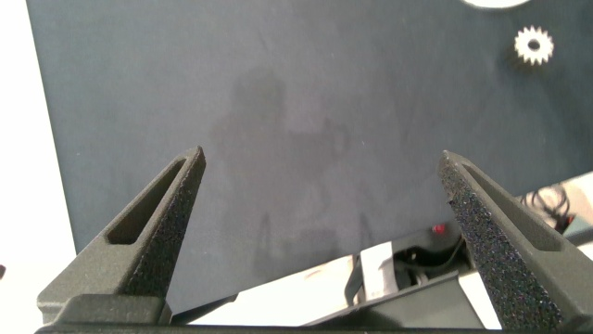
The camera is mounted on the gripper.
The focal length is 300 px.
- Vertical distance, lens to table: 34.2 cm.
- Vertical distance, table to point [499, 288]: 25.0 cm.
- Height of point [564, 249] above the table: 26.0 cm.
